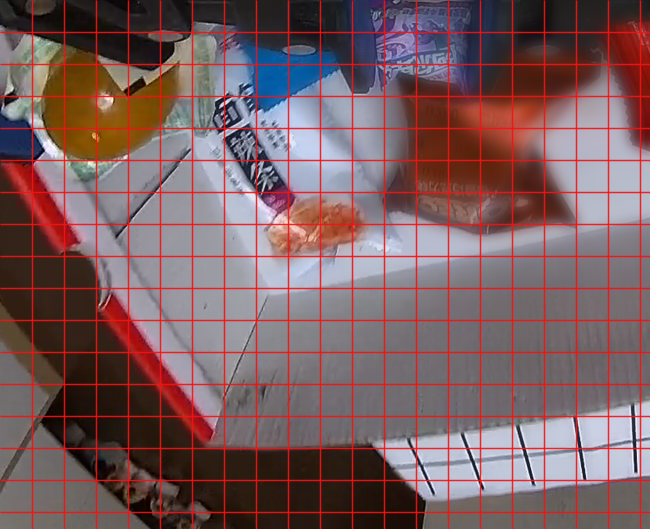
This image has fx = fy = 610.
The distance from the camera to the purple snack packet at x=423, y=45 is 0.136 m.
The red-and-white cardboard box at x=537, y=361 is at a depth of 0.228 m.
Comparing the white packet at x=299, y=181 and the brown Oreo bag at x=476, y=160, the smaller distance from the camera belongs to the brown Oreo bag.
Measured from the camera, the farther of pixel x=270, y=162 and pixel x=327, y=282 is pixel x=327, y=282.
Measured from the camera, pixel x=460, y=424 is 0.224 m away.
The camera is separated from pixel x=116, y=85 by 0.151 m.
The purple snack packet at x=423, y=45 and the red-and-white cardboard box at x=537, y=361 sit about 0.142 m from each other.
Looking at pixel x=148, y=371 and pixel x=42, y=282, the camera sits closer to pixel x=148, y=371.
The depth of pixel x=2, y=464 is 1.519 m.
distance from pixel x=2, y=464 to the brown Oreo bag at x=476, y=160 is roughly 1.750 m
